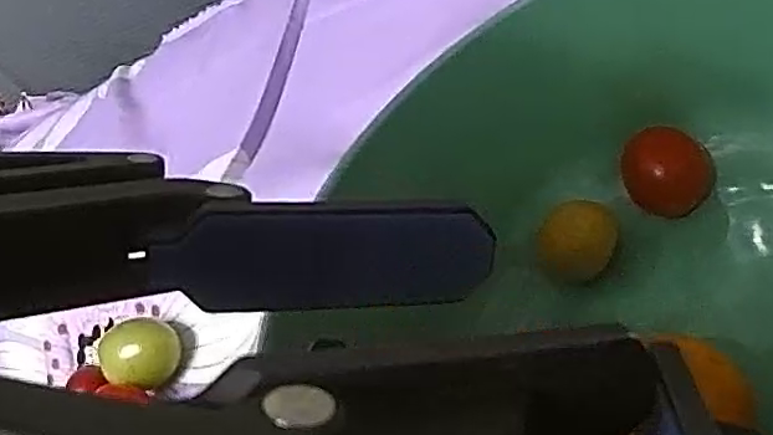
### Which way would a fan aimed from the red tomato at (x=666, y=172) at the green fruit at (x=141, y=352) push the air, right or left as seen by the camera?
Left

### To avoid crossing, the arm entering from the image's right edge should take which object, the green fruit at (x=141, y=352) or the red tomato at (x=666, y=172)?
The red tomato

